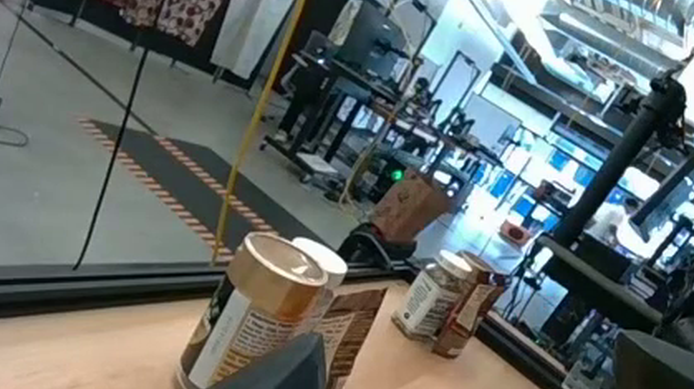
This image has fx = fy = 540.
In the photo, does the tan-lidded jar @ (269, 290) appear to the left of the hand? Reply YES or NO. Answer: YES
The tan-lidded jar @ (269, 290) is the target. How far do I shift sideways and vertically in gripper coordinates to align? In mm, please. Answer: 96 mm left, then 64 mm down
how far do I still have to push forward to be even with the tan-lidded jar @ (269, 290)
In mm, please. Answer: approx. 194 mm
